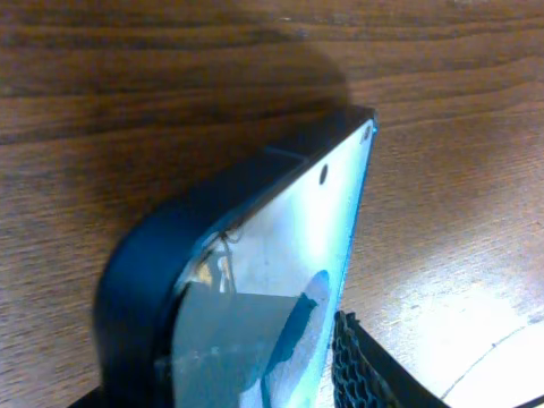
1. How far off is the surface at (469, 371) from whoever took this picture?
21.7 cm.
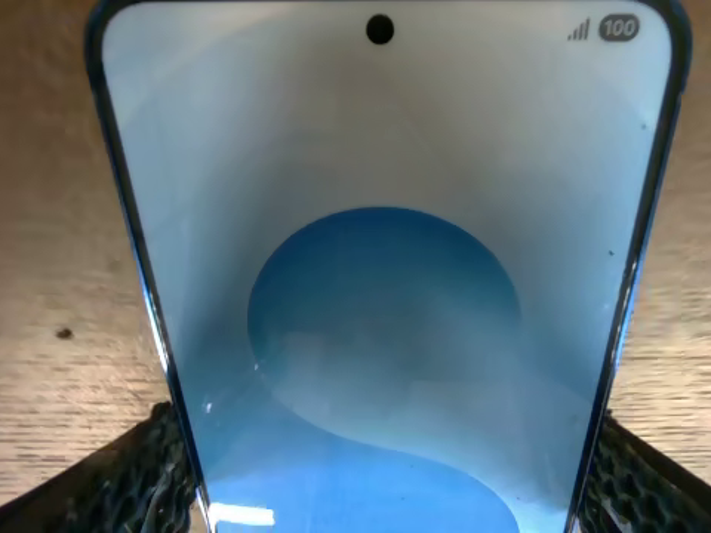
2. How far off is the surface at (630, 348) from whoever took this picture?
10.8 cm.
